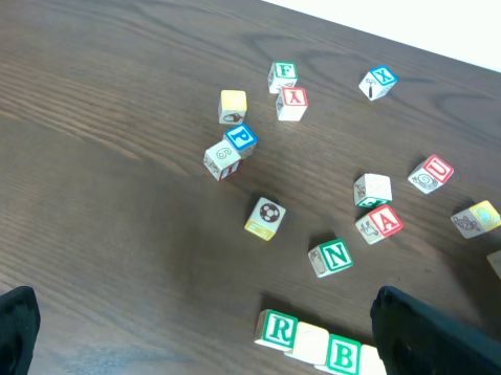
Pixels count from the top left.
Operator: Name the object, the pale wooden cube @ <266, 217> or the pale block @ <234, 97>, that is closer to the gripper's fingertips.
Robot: the pale wooden cube
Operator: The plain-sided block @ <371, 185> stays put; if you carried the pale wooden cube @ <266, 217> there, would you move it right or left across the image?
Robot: right
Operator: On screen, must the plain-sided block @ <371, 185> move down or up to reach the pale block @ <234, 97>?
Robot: up
